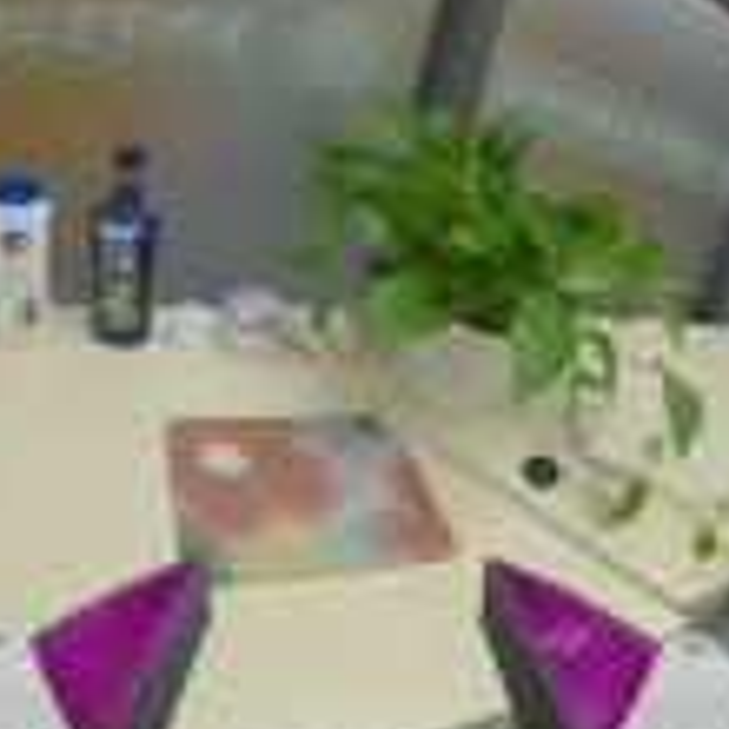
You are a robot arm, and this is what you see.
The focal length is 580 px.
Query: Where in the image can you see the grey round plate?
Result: This image doesn't seem to have a grey round plate in it.
